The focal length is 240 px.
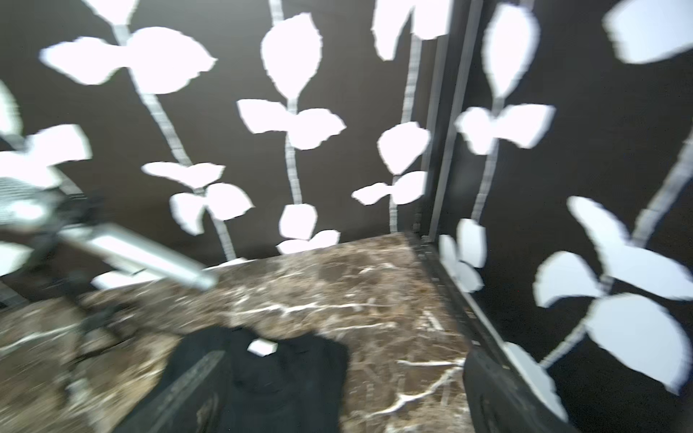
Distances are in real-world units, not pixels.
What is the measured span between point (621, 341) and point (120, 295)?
31.26 inches

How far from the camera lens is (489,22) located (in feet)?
1.078

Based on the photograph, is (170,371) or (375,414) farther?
(170,371)

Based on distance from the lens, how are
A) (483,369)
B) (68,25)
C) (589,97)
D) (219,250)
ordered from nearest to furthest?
(483,369), (589,97), (68,25), (219,250)

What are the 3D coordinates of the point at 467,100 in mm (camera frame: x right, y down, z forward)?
(204, -184, 396)

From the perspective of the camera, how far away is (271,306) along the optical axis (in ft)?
1.505

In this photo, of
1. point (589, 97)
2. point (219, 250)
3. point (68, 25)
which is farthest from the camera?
point (219, 250)

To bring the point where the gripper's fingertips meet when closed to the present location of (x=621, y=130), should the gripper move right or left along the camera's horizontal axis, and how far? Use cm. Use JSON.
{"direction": "right", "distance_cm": 25.6}

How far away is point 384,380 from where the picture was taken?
350 mm

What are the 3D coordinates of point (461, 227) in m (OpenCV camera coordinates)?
(0.238, 0.010, 0.485)

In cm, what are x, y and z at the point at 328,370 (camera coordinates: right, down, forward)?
(-2.0, 19.9, 34.8)

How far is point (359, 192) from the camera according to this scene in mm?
513

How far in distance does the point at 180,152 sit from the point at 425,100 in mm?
426

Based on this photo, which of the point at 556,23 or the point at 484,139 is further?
the point at 484,139

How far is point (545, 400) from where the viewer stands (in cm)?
35.7

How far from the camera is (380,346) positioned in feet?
1.272

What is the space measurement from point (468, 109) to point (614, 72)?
18.8 centimetres

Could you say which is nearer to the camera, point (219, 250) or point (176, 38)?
point (176, 38)

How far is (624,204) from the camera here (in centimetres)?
23.2

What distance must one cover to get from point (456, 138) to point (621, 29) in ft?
0.783

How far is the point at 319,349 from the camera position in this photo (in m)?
0.376

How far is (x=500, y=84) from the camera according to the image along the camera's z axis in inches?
13.08

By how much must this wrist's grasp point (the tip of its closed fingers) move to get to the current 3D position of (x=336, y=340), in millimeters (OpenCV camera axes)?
(-11, 132, 304)

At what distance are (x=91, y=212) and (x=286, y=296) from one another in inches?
11.99

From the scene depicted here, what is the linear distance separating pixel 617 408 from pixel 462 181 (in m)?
0.333

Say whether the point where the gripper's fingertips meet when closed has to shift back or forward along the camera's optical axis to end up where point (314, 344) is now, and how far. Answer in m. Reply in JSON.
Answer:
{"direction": "forward", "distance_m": 0.288}

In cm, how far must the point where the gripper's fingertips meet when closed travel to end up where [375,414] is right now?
29.5
